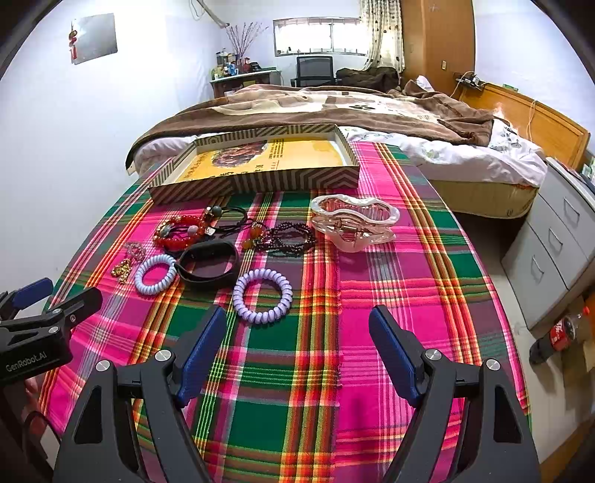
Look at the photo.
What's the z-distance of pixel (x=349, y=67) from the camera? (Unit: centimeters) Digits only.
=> 202.0
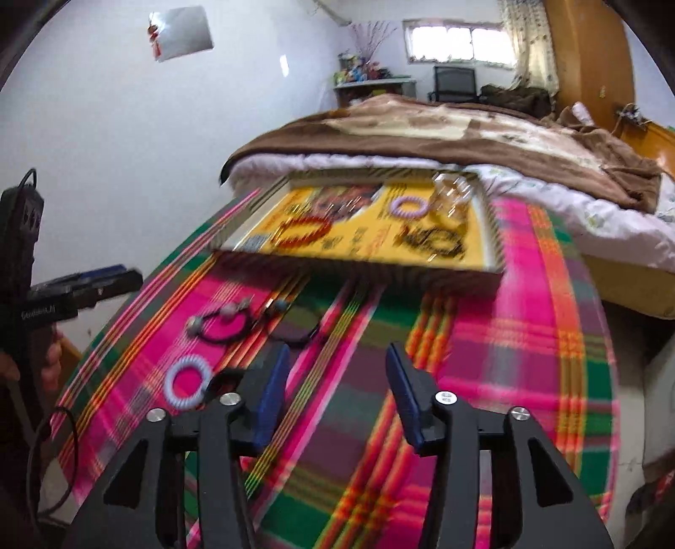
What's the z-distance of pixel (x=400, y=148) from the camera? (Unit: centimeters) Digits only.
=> 66.5
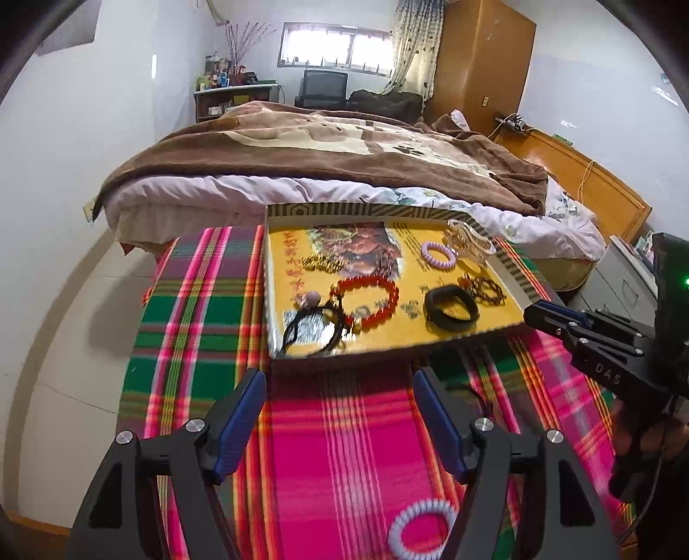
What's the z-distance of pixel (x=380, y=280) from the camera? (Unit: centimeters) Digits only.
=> 28.7
